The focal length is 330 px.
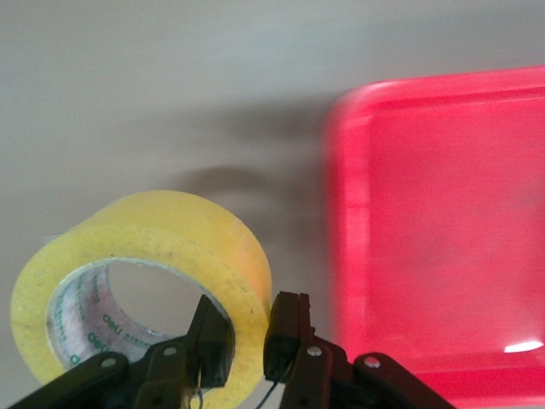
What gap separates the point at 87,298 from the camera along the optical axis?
0.158 m

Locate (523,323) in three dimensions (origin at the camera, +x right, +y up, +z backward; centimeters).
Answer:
(25.6, -12.1, -33.6)

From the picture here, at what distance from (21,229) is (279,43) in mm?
289

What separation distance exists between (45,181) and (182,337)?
0.244 meters

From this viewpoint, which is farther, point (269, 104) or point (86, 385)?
point (269, 104)

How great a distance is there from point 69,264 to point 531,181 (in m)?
0.344

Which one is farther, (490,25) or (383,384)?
(490,25)

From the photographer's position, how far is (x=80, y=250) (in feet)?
0.399

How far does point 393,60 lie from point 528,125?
0.126 m

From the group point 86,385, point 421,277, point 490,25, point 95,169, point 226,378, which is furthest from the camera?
point 421,277

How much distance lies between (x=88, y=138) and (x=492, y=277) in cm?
39.3

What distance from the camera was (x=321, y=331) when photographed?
34.1 cm

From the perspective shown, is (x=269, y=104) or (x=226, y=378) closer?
(x=226, y=378)

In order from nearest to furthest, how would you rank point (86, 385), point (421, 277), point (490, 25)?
point (86, 385) < point (490, 25) < point (421, 277)

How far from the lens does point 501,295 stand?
325 millimetres

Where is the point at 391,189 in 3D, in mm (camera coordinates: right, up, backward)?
(102, 14, -287)

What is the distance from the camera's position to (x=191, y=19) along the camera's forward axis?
0.804ft

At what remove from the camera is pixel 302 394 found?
9.2cm

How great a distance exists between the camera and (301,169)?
28.3cm

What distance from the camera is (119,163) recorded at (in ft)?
0.932

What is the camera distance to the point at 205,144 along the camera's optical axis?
278mm

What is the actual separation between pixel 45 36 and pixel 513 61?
0.360m

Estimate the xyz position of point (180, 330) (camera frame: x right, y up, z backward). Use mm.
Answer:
(-100, -131, -346)
